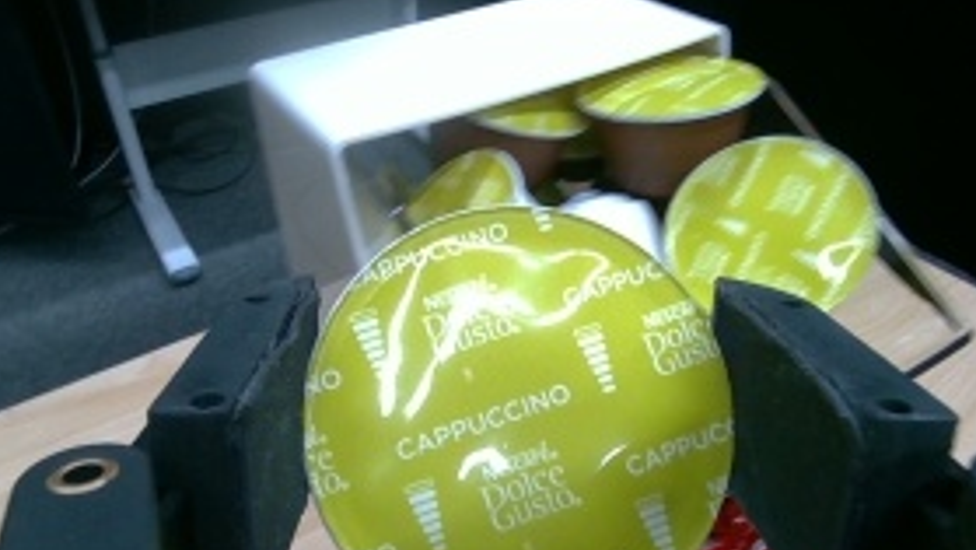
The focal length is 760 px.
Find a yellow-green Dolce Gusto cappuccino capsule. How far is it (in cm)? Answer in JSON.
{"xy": [519, 439], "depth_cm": 8.3}
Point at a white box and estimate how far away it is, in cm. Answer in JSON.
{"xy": [351, 96], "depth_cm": 21.1}
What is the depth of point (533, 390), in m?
0.084
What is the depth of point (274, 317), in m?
0.088
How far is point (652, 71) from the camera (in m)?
0.231
